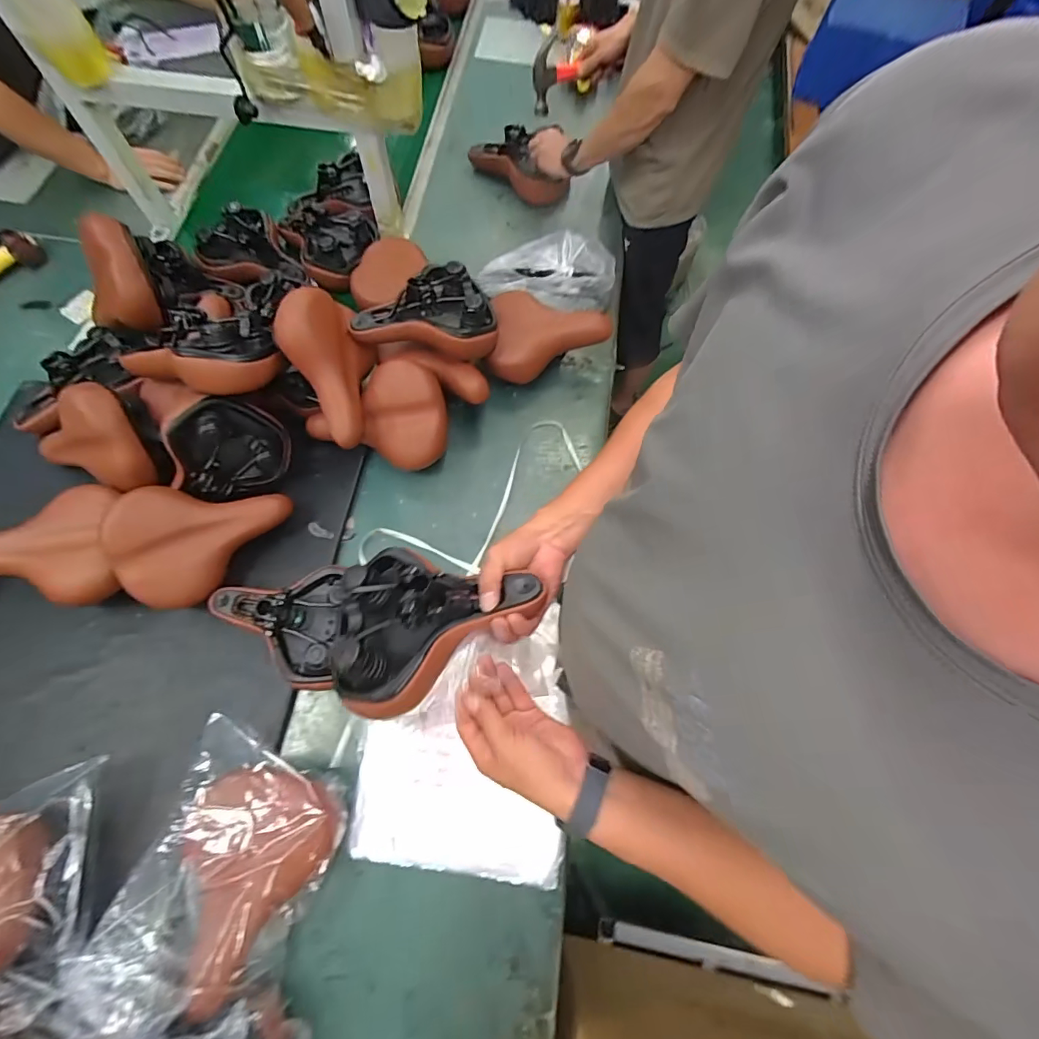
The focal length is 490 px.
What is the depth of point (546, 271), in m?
1.004
